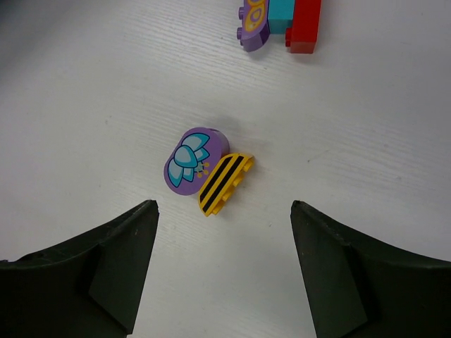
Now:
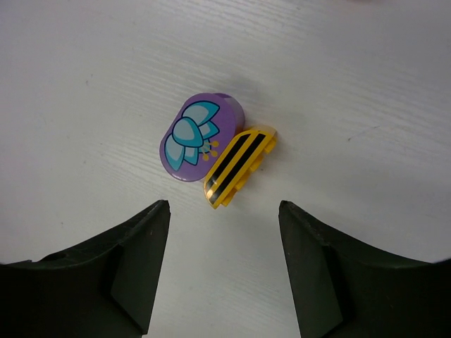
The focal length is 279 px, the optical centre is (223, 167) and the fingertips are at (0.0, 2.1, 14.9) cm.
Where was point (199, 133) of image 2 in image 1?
[194, 157]
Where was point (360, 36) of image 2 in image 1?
[310, 86]
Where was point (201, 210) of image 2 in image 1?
[196, 223]
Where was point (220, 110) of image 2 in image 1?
[210, 139]
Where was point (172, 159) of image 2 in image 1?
[173, 178]
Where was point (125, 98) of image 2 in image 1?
[136, 133]
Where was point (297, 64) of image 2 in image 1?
[266, 106]
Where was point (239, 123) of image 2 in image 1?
[225, 150]
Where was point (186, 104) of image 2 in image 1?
[184, 135]
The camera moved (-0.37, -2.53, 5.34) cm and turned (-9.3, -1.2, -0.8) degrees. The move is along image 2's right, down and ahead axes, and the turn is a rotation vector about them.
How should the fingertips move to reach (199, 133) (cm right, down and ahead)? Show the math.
Match in image 1: (194, 157)
Lens distortion: small
Corrected for the turn = (194, 157) rotated by (9.3, 1.2, 0.8) degrees = (200, 111)
Parallax in y = 111 − 133 = -22 px
Pixels from centre = 111 − 167 = -56 px
Depth = (focal length × move down − pixels from centre × move ahead) ÷ parallax = (279 × (-2.53) − (-56) × 5.34) ÷ (-22) = (-705.87 − (-299.04)) ÷ (-22) = -406.83 ÷ (-22) = 18.5 cm
Right of the camera = (x − centre x) × depth ÷ focal length = (199 − 223) × 18.5 ÷ 279 = -1.6 cm
Down from the camera = (y − centre y) × depth ÷ focal length = (133 − 167) × 18.5 ÷ 279 = -2.3 cm
Offset = (right, down, depth) − fingertips = (-1.6, -2.3, 18.5) − (0.0, 2.1, 14.9) = (-1.6, -4.4, 3.6) cm
If I closed now, would that point be between the fingertips? no
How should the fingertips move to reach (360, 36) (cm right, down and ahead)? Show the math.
Match in image 1: (310, 86)
Lens distortion: small
Corrected for the turn = (310, 86) rotated by (9.3, 1.2, 0.8) degrees = (324, 35)
Parallax in x = 324 − 360 = -36 px
Pixels from centre = 324 − 223 = 101 px
Depth = (focal length × move right − pixels from centre × move ahead) ÷ parallax = (279 × (-0.37) − 101 × 5.34) ÷ (-36) = (-103.23 − 539.34) ÷ (-36) = -642.57 ÷ (-36) = 17.8 cm
Right of the camera ≈ 8.9 cm
Down from the camera ≈ -8.5 cm
Offset = (right, down, depth) − fingertips = (8.9, -8.5, 17.8) − (0.0, 2.1, 14.9) = (8.9, -10.6, 2.9) cm
If I closed now, would that point be between the fingertips? no
